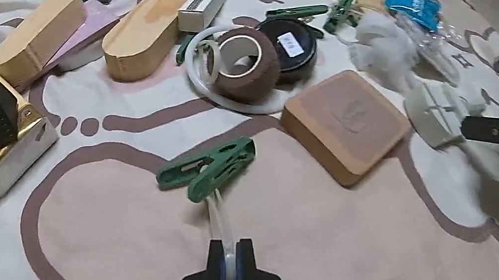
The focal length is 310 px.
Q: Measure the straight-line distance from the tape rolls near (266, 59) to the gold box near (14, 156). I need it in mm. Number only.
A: 150
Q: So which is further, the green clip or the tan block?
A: tan block
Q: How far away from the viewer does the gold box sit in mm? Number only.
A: 136
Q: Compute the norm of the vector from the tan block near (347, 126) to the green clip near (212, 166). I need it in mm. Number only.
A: 84
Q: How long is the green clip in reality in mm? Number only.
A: 51
